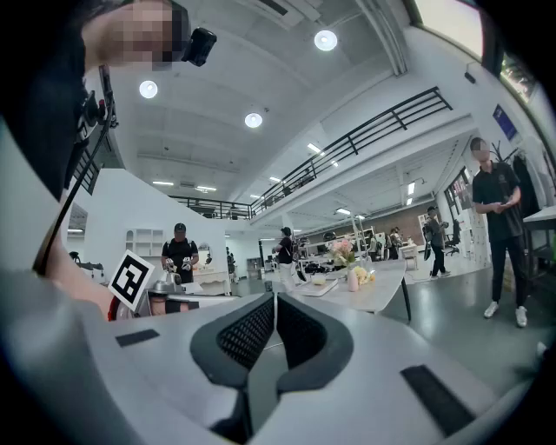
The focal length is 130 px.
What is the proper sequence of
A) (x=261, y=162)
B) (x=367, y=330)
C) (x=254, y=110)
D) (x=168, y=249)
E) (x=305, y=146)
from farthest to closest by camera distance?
(x=261, y=162)
(x=305, y=146)
(x=254, y=110)
(x=168, y=249)
(x=367, y=330)

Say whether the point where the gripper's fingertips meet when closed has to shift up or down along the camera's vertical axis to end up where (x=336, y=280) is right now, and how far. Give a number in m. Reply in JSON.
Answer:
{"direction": "down", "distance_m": 0.323}

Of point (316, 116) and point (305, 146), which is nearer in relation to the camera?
point (316, 116)

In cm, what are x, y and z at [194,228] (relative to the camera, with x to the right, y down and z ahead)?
(-220.4, 2.8, 311.7)

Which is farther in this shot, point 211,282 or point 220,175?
point 220,175

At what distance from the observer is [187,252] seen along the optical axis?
1578mm

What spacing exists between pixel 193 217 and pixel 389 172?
5.125 m

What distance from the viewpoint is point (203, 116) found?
2899 millimetres

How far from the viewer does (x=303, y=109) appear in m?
3.121

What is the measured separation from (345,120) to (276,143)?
7.969 ft

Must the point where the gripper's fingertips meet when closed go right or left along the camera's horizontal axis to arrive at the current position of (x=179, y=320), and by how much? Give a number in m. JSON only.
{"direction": "left", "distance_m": 0.044}

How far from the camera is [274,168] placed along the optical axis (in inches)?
203.99

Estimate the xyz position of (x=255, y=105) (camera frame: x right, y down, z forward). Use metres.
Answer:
(-0.641, -3.515, 2.976)

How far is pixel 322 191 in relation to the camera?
10.496 feet

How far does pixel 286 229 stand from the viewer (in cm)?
287.0

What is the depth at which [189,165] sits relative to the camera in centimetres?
451.3

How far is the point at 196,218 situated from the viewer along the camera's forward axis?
3.273m

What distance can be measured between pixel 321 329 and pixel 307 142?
5.011 m

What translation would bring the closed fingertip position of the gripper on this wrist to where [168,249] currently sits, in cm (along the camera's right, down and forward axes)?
(-150.1, 24.8, 137.8)

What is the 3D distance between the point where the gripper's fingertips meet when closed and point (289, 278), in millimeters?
2718

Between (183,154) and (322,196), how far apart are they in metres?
5.199

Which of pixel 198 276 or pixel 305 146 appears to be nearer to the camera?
pixel 198 276

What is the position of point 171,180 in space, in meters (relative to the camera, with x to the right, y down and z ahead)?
(-4.798, -2.110, 4.795)

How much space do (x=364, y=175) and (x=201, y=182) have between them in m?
6.346

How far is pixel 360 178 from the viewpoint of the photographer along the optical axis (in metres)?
2.602

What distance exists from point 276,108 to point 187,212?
12.933ft

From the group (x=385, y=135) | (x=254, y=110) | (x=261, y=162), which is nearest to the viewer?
(x=385, y=135)
